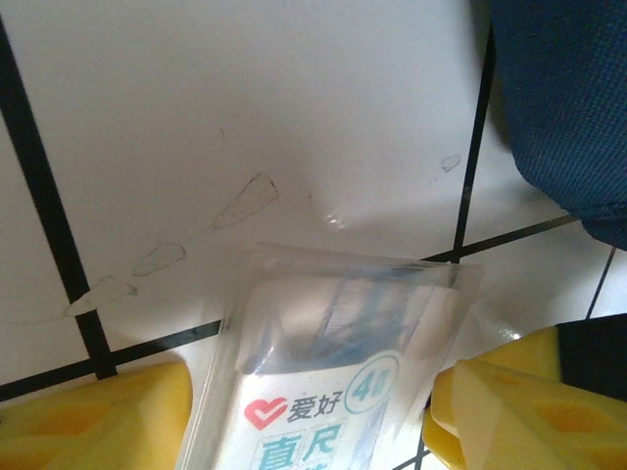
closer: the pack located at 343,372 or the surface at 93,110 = surface at 93,110
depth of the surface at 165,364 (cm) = 8.6
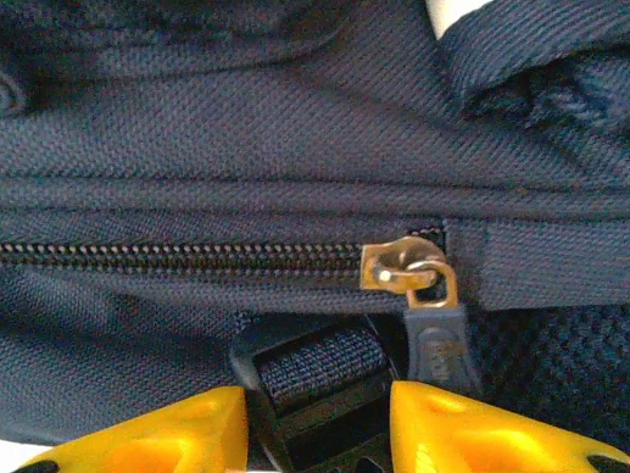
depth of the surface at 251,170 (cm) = 9.0
